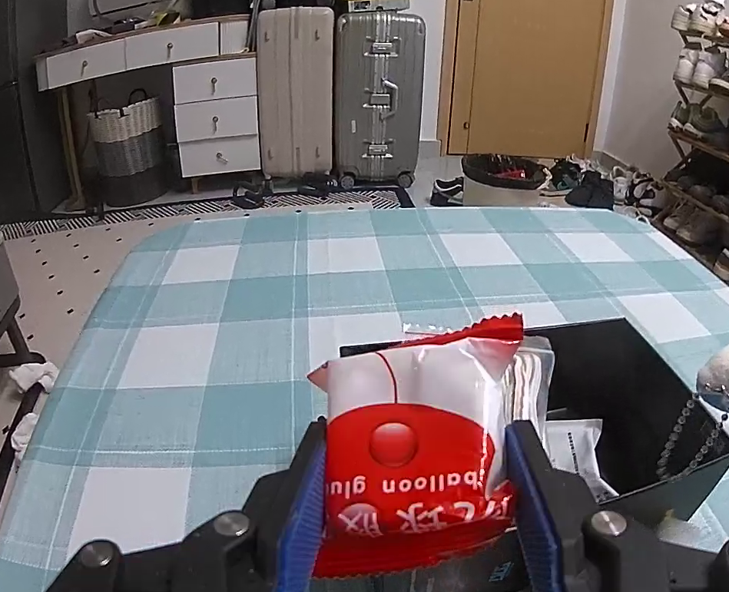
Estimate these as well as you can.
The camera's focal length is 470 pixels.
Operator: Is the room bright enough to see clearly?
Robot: Yes, the room is evenly lit and most things are easy to make out.
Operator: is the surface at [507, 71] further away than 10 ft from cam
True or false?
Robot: False.
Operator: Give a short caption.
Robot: Gripper holding a balloon glue packet over a checked tablecloth
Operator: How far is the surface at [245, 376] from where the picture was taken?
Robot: Roughly 1.1 ft from the viewpoint.
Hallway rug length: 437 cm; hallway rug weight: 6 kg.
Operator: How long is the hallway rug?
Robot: 437 cm
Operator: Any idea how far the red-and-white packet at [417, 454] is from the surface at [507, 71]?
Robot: Somewhere around 8.2 ft.
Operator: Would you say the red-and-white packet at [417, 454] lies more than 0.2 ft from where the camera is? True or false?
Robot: True.
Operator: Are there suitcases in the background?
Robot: Yes, there are.
